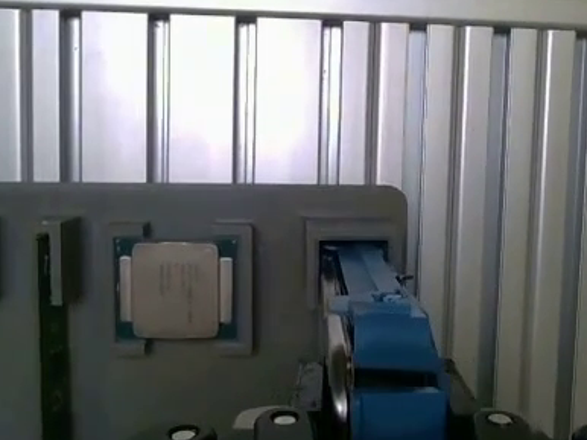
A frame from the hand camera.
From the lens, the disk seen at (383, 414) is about 12.7 cm away.
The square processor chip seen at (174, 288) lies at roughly 26.4 cm from the camera.
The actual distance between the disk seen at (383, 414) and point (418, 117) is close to 17.8 cm.
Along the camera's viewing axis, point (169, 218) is 27.1 cm out.
